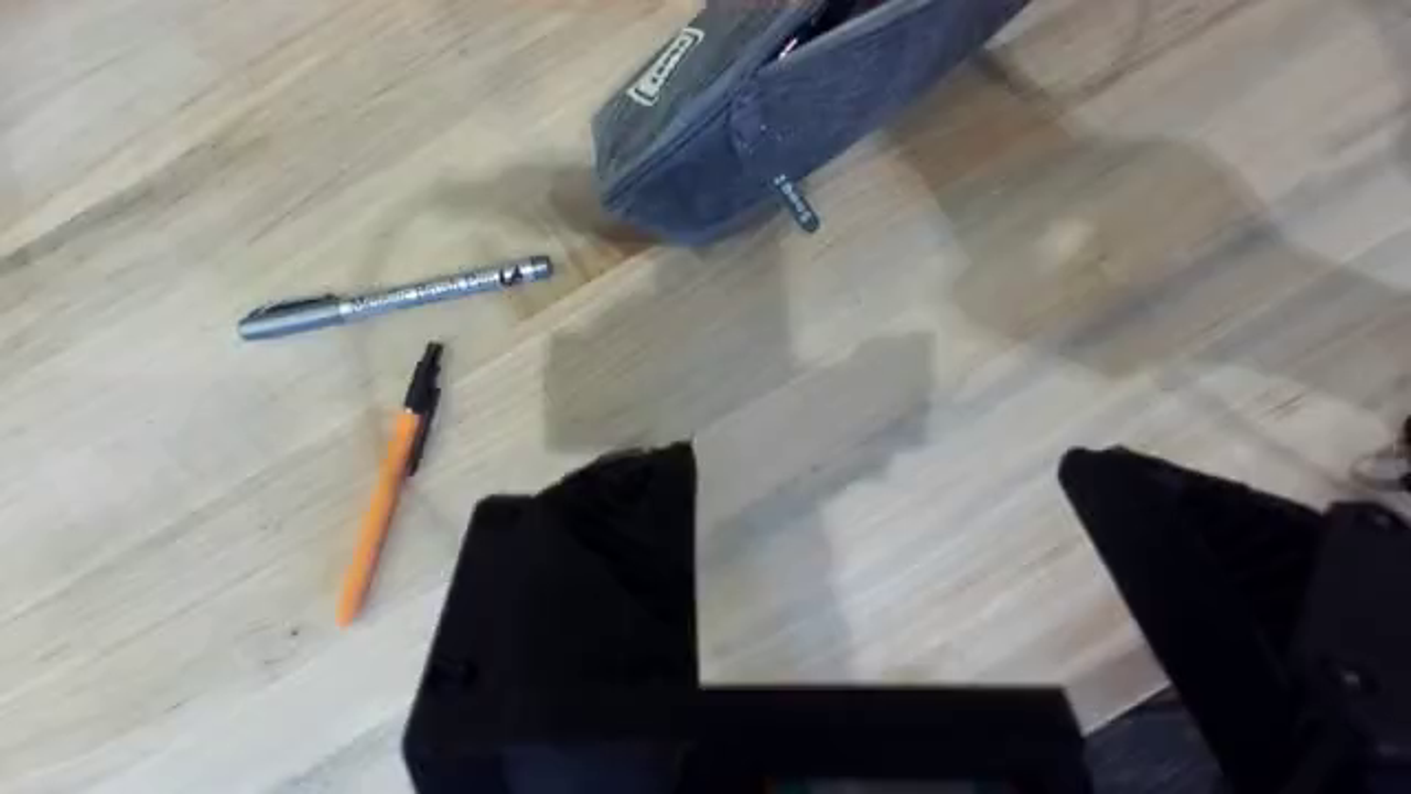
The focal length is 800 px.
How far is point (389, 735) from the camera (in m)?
0.410
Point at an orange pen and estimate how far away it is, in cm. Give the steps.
Pixel: (424, 393)
Opposite edges: (344, 624), (440, 347)
Size in pixels = √((440 - 344)² + (624 - 347)²) = 293 px
Real size ≈ 14.4 cm
Depth = focal length × real size / size in pixels = 800 × 14.4 / 293 = 39.3 cm
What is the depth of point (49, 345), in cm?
36.3
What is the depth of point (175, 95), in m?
0.354
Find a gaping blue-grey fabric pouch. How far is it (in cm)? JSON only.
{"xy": [757, 95], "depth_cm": 29.7}
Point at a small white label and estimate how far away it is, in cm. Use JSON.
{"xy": [644, 91], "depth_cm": 33.4}
